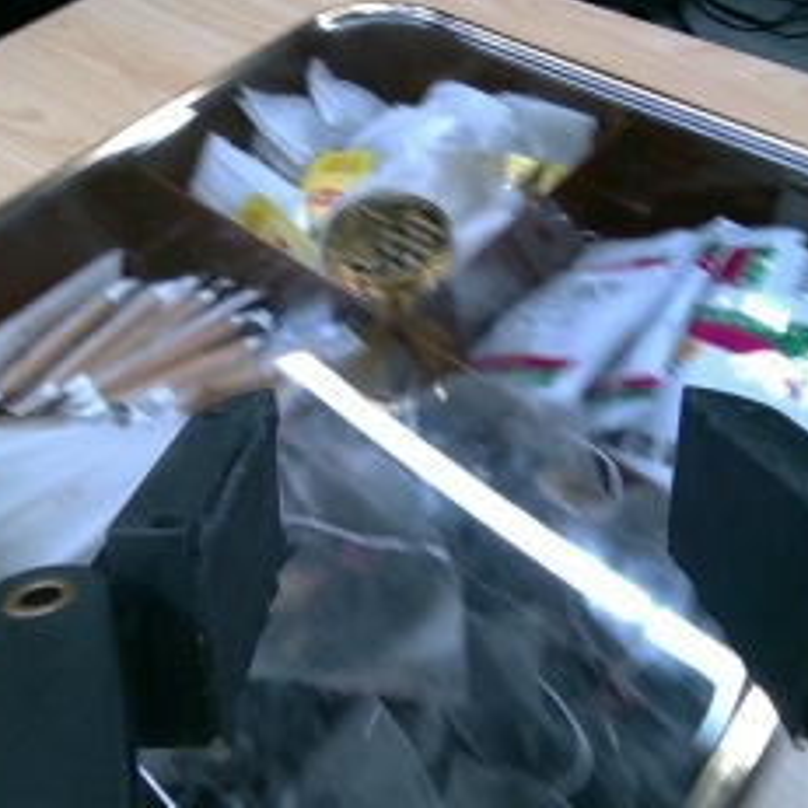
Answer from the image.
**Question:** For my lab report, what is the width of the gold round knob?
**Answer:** 1.2 in.

